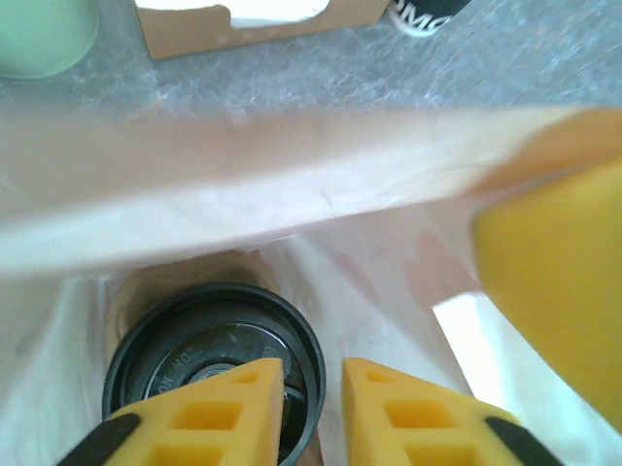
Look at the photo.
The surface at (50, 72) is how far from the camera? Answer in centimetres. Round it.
28 cm or so.
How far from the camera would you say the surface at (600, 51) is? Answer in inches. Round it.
The camera is 16 in from the surface at (600, 51).
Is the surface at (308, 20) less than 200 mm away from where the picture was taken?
no
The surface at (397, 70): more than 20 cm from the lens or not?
yes
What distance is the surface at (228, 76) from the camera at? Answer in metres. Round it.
Depth: 0.31 m.
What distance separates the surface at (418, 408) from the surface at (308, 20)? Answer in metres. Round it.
About 0.32 m apart.
